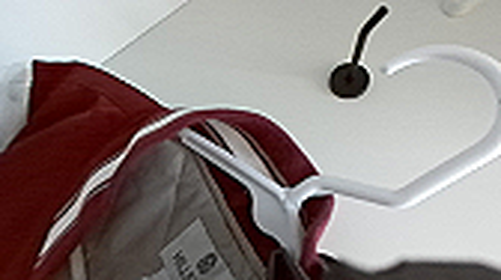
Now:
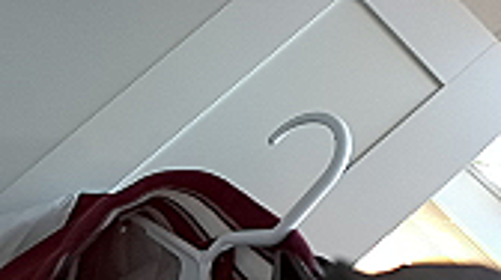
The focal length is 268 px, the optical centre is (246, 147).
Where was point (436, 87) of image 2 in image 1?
out of view
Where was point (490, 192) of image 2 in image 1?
out of view
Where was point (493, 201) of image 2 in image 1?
out of view
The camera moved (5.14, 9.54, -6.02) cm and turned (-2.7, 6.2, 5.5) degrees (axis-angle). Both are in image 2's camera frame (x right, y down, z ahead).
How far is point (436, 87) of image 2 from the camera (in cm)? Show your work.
In image 1: out of view, so can't triangulate
Depth ~ 38.9 cm
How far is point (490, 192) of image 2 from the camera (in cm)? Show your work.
In image 1: out of view, so can't triangulate
Depth ~ 276.2 cm
